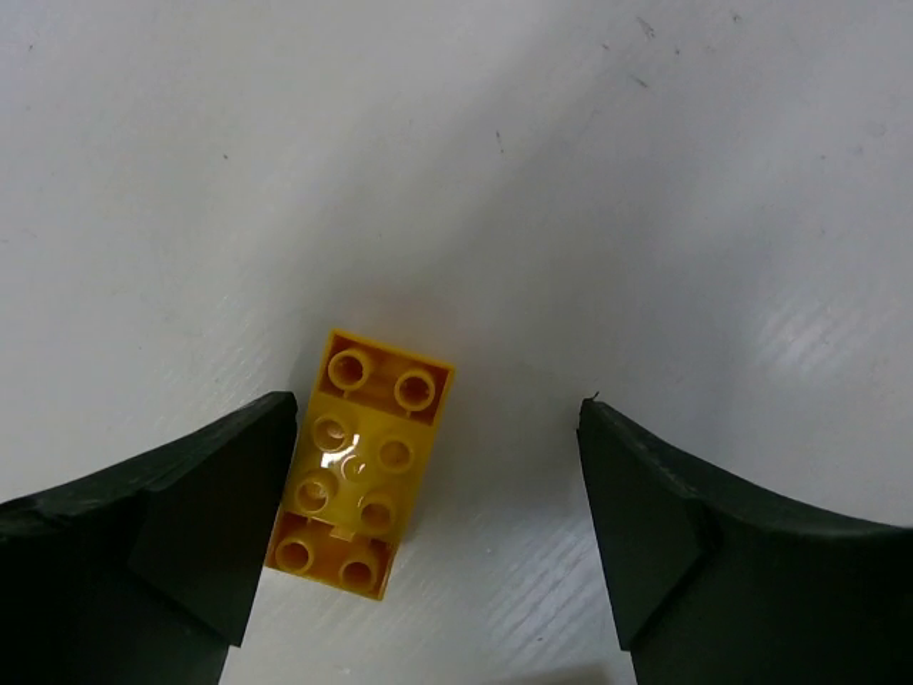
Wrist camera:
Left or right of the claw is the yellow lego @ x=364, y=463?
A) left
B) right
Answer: A) left
